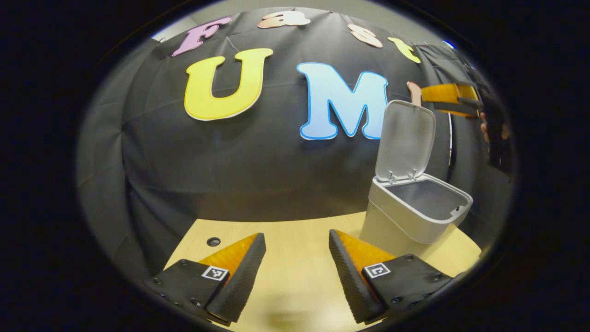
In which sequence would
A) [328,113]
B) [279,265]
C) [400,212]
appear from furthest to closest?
[328,113], [279,265], [400,212]

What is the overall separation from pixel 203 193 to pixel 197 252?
0.262 meters

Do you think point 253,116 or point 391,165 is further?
point 253,116

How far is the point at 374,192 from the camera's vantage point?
266mm

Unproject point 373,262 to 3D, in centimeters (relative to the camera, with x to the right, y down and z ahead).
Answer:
(5.5, 7.5, 7.0)

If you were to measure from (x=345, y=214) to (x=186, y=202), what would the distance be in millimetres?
686

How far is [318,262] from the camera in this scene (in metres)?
0.351

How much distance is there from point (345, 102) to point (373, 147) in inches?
8.27

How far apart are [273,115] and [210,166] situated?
0.290 metres

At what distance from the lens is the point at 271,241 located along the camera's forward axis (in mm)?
446

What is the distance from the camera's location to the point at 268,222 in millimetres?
544

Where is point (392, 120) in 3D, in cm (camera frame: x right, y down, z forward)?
(19.2, -10.6, 22.8)

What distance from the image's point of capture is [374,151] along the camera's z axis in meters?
0.482

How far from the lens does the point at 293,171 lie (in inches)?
18.97

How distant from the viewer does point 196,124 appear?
15.72 inches

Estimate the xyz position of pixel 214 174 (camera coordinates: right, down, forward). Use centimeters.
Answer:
(-28.4, 2.7, 46.2)

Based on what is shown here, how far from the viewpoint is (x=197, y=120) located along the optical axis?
0.394 m

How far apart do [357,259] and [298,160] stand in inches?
15.98

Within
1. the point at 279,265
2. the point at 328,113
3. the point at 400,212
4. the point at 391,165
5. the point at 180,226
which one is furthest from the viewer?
the point at 180,226

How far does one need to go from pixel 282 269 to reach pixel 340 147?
473 mm

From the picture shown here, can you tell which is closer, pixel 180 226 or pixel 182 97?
pixel 182 97

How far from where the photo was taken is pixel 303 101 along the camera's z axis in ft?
1.360
